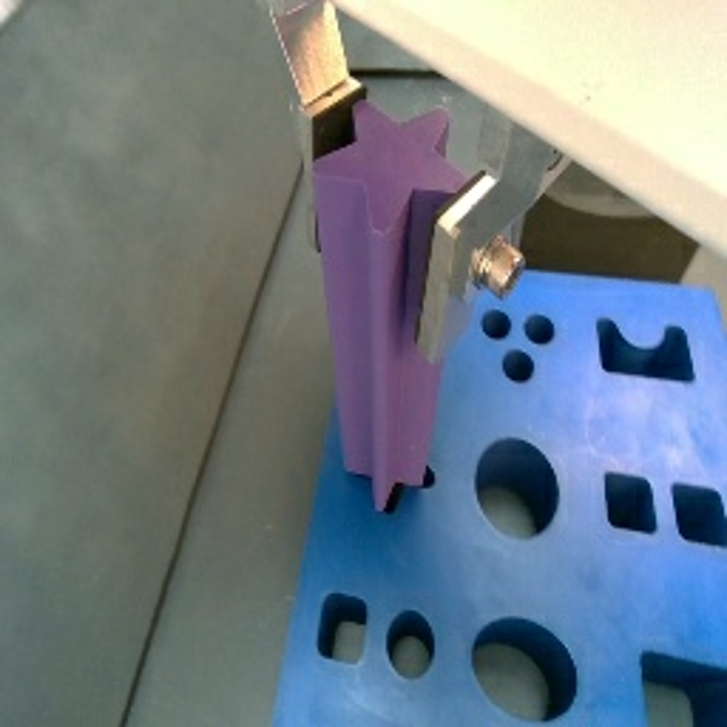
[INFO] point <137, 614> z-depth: 26 centimeters
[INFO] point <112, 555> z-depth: 26 centimeters
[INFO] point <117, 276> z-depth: 30 centimeters
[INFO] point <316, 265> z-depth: 39 centimeters
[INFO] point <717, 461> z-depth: 23 centimeters
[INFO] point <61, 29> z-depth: 31 centimeters
